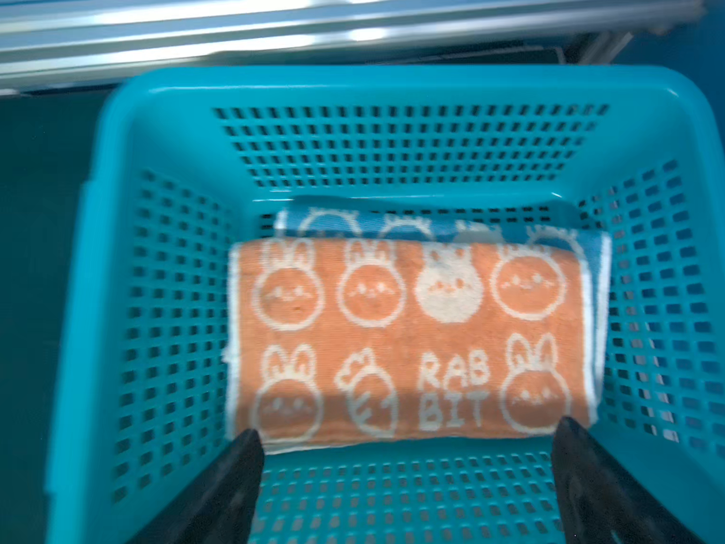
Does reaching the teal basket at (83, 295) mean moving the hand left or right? From what I can see, left.
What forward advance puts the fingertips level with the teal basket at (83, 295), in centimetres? 7.3 centimetres more.
